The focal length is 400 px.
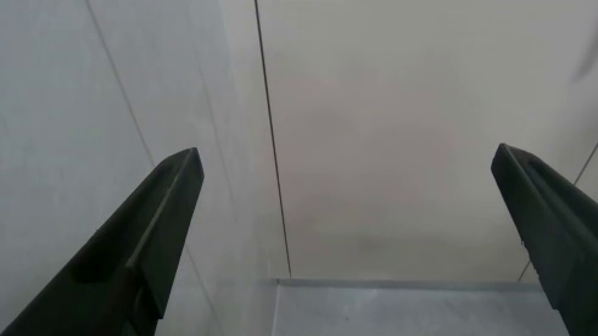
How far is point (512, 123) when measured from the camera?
44.7 centimetres

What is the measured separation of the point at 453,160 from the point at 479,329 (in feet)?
1.338

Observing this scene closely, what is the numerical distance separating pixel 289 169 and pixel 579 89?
0.342 meters

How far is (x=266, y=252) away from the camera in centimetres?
64.1

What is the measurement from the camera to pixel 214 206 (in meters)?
0.355

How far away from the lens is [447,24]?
371 millimetres

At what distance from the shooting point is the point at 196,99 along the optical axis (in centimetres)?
29.9

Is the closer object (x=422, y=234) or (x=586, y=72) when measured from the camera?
(x=586, y=72)

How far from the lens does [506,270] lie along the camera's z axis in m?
0.657

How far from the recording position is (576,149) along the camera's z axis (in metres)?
0.468

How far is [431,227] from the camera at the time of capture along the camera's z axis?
0.583 meters

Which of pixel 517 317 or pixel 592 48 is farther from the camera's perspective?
pixel 517 317

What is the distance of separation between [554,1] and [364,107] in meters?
0.203

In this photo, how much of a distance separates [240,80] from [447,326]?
593 millimetres

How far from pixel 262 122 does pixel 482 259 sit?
0.439 m

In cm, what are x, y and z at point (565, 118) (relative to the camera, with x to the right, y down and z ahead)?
(30.7, -5.7, 43.9)

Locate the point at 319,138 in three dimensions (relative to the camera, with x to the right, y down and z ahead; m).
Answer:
(0.025, -0.035, 0.471)

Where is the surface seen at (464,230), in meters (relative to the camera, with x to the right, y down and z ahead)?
(0.250, 0.095, 0.584)

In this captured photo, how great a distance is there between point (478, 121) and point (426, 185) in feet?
0.372

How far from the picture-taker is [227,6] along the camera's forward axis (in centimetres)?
36.7
